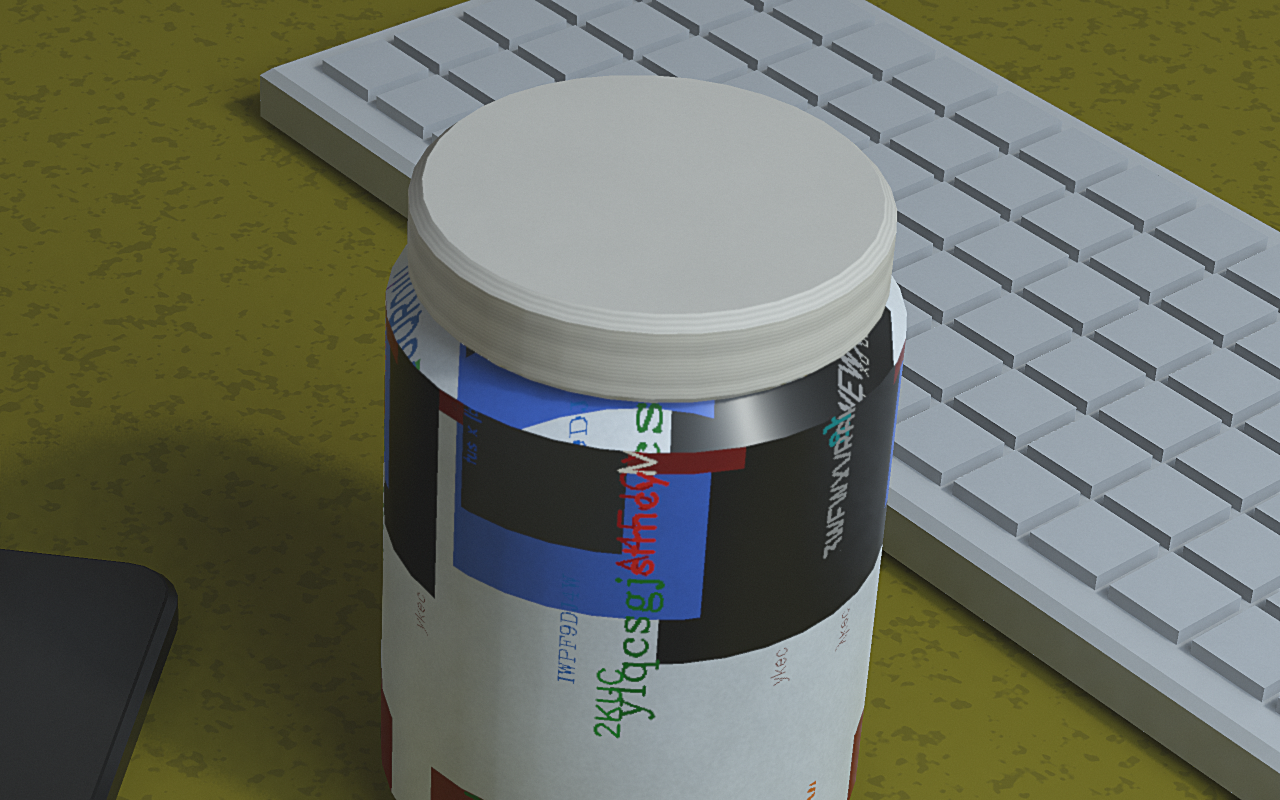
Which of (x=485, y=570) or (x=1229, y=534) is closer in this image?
(x=485, y=570)

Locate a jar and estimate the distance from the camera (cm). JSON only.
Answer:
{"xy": [636, 449], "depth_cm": 48.5}

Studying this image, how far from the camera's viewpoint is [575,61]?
73.5cm

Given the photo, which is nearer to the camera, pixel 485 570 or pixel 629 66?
pixel 485 570

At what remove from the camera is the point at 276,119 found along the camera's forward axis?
734mm

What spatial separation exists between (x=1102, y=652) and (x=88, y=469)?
189mm

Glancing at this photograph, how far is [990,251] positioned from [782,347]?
202 mm

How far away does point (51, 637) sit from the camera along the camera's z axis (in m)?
0.578

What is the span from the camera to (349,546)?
617 mm

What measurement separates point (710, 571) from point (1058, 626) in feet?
0.365

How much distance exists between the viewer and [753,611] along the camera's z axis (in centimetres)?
50.6

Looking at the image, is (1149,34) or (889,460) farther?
(1149,34)

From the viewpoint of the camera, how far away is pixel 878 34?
752 millimetres

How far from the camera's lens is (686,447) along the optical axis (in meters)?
0.486

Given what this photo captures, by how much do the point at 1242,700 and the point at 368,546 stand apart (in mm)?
158

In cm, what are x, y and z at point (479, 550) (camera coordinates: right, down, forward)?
(-2.4, 2.2, 50.4)

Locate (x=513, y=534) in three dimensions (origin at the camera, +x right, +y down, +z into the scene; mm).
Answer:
(-18, 20, 499)

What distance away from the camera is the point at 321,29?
2.547 feet
